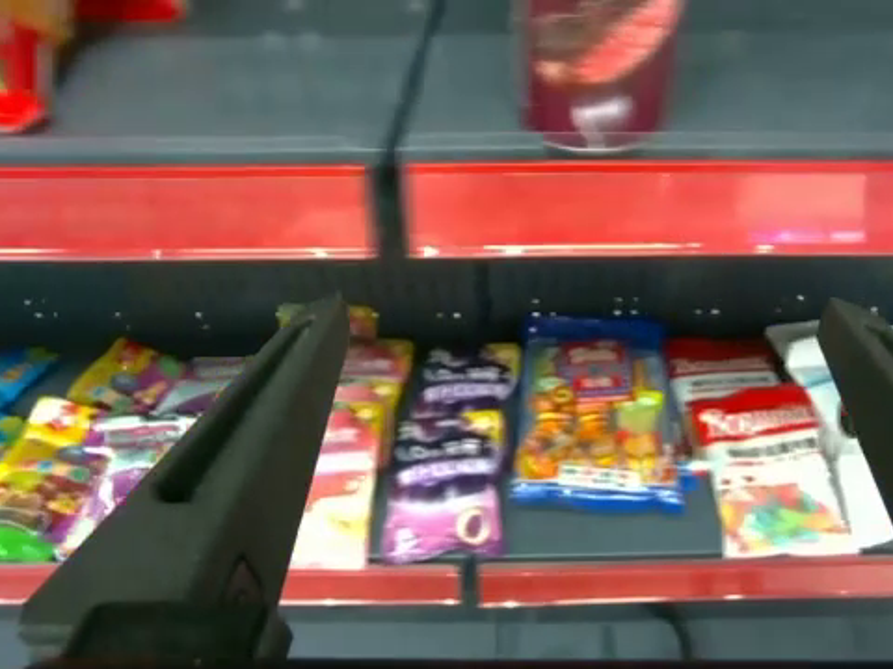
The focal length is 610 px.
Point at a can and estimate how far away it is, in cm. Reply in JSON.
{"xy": [594, 43], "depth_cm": 23.4}
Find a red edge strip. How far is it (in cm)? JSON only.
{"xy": [231, 212], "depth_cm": 30.7}
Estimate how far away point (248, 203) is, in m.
0.30
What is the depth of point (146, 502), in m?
0.08
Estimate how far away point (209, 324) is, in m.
0.74
